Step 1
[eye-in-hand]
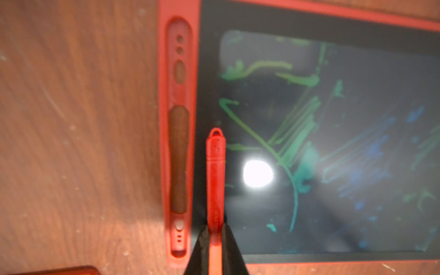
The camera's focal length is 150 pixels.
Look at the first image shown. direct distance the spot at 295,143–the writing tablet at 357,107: 33 millimeters.
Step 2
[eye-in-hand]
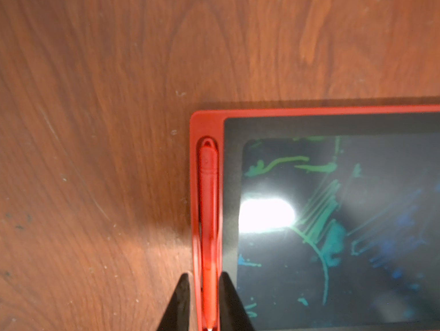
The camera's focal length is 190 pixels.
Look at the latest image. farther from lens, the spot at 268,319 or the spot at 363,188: The spot at 268,319.
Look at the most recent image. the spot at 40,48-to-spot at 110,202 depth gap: 24 millimeters.
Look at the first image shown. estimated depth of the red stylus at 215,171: 78 millimeters.
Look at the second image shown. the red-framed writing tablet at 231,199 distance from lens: 99 millimeters.
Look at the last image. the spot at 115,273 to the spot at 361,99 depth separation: 21 millimeters.
